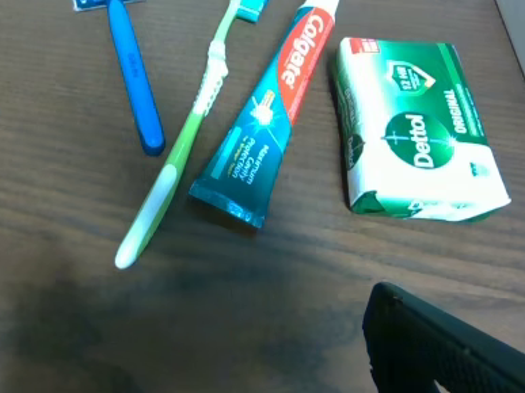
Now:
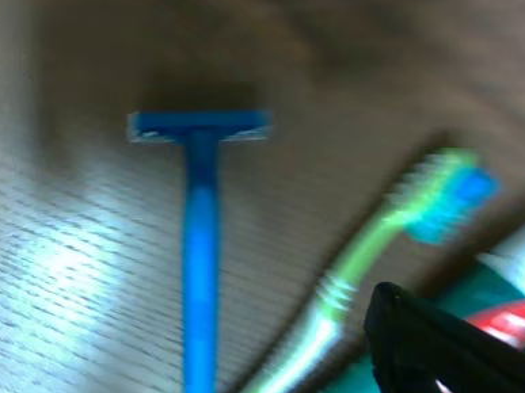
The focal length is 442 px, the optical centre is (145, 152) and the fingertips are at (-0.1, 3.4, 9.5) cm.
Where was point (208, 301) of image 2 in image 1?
[134, 53]
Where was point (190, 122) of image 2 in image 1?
out of view
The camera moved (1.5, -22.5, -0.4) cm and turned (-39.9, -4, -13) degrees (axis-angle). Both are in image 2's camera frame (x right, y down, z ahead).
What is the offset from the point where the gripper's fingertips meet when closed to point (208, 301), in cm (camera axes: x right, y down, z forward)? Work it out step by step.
Same point in image 1: (134, 53)
Lens distortion: small
Without the rotation = (134, 53) rotated by (39.9, 4, 13) degrees = (256, -417)
Disparity in y = -417 − 301 = -718 px
Pixels from centre = -417 − 152 = -569 px
Depth = (focal length × move down − pixels from centre × move ahead) ÷ disparity = (442 × (-22.5) − (-569) × (-0.4)) ÷ (-718) = (-9945 − 227.6) ÷ (-718) = -10172.6 ÷ (-718) = 14.2 cm
Right of the camera = (x − centre x) × depth ÷ focal length = (208 − 145) × 14.2 ÷ 442 = 2.0 cm
Down from the camera = (y − centre y) × depth ÷ focal length = (301 − 152) × 14.2 ÷ 442 = 4.8 cm
From the fingertips = (right, down, depth) − fingertips = (2.0, 4.8, 14.2) − (-0.1, 3.4, 9.5) = (2.1, 1.4, 4.7) cm
Between the fingers? no
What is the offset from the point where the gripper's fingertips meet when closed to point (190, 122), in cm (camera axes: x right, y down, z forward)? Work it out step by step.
Same point in image 1: out of view, so can't triangulate
Depth ≈ 13.7 cm
Right of the camera = (x − centre x) × depth ÷ focal length = (190 − 145) × 13.7 ÷ 442 = 1.4 cm
Down from the camera = (y − centre y) × depth ÷ focal length = (122 − 152) × 13.7 ÷ 442 = -0.9 cm
From the fingertips = (right, down, depth) − fingertips = (1.4, -0.9, 13.7) − (-0.1, 3.4, 9.5) = (1.5, -4.3, 4.2) cm
Between the fingers? no
